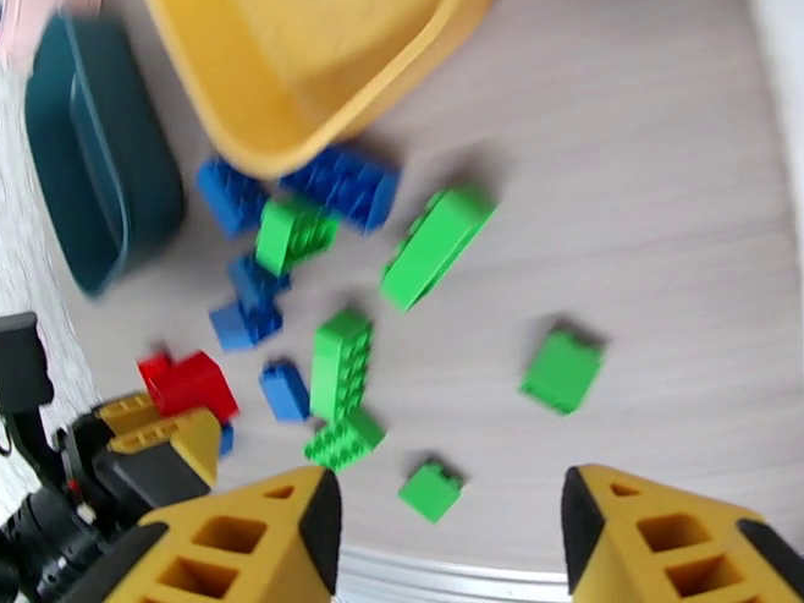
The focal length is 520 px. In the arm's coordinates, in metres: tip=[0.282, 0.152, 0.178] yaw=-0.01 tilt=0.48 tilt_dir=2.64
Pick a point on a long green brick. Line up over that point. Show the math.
Long green brick: at (342, 340)
Spot straight below the gripper: (611, 257)
Offset right in the image ≈ -0.136 m
Offset up in the image ≈ -0.055 m
Image right, in the arm's axes = (cos(yaw), sin(yaw)) = (cos(-0.01), sin(-0.01)) = (1.000, -0.010)
Image up, in the arm's axes = (-sin(yaw), cos(yaw)) = (0.010, 1.000)
Move = offset right × image right + offset up × image up = -0.136 × (1.000, -0.010) + (-0.055) × (0.010, 1.000) = (-0.137, -0.054) m
New position = tip + move = (0.282, 0.152) + (-0.137, -0.054) = (0.145, 0.098) m
Distance to move = √((-0.137)² + (-0.054)²) = 0.147 m
Lined up before moving (within 0.02 m)? 0.147 ≥ 0.02, so no
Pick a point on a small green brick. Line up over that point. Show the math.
Small green brick: at (430, 491)
Spot straight below the gripper: (611, 257)
Offset right in the image ≈ -0.091 m
Offset up in the image ≈ -0.160 m
Image right, in the arm's axes = (cos(yaw), sin(yaw)) = (cos(-0.01), sin(-0.01)) = (1.000, -0.010)
Image up, in the arm's axes = (-sin(yaw), cos(yaw)) = (0.010, 1.000)
Move = offset right × image right + offset up × image up = -0.091 × (1.000, -0.010) + (-0.160) × (0.010, 1.000) = (-0.093, -0.159) m
New position = tip + move = (0.282, 0.152) + (-0.093, -0.159) = (0.189, -0.007) m
Distance to move = √((-0.093)² + (-0.159)²) = 0.184 m
Lined up before moving (within 0.02 m)? 0.184 ≥ 0.02, so no
